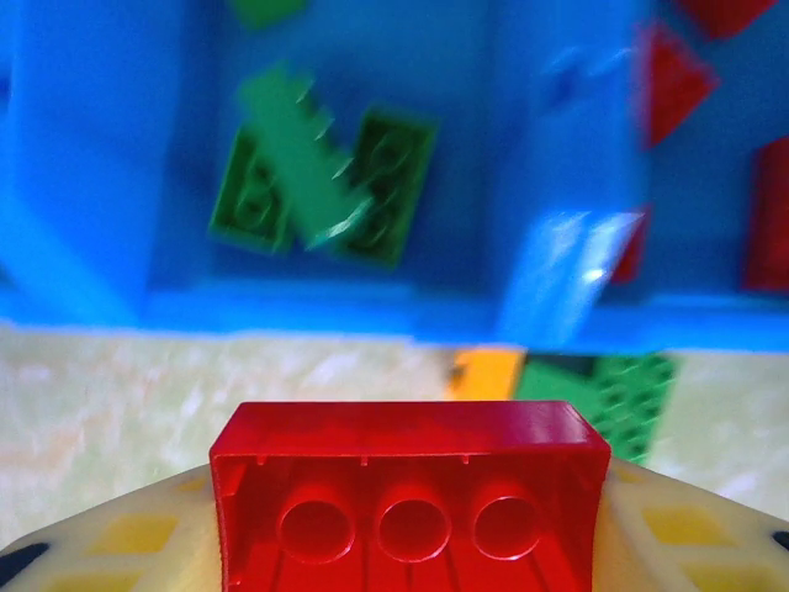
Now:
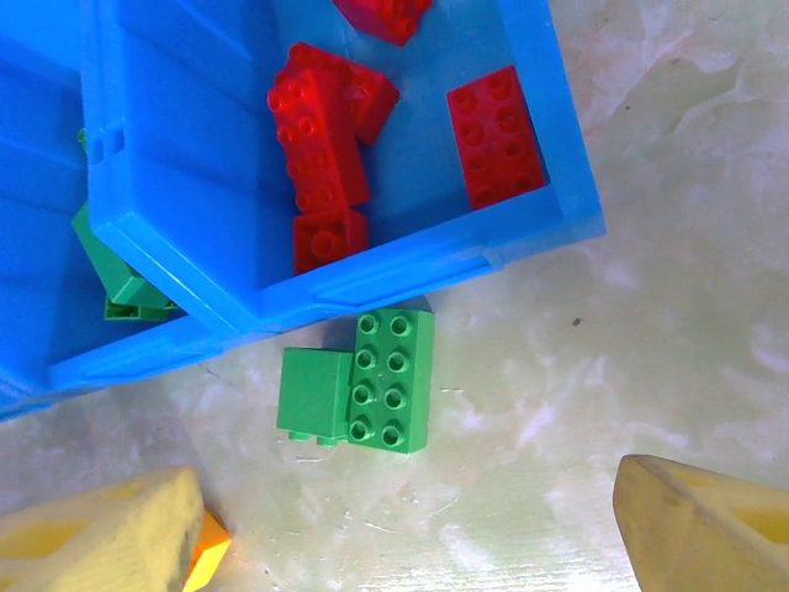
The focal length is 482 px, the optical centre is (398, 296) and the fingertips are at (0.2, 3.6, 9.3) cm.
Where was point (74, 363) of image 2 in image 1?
[205, 302]
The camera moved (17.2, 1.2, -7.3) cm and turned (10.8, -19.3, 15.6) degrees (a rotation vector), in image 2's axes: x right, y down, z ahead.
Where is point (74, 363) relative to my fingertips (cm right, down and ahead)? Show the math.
Match in image 1: (205, 302)
Lens distortion: small
Without the rotation = (205, 302) rotated by (-10.8, 19.3, -15.6) degrees = (393, 419)
Shift in x = 393 - 74 = 319 px
Pixels from centre = 393 - 398 = -5 px
Depth = (focal length * move right - pixels from centre * move ahead) / shift = (482 * 17.2 - (-5) * (-7.3)) / 319 = (8290.4 - 36.5) / 319 = 8253.9 / 319 = 25.9 cm
Right of the camera ~ -17.6 cm
Down from the camera ~ 3.6 cm
Offset = (right, down, depth) - fingertips = (-17.6, 3.6, 25.9) - (0.2, 3.6, 9.3) = (-17.8, 0.0, 16.6) cm
Would closing now pinch that exact spot? no
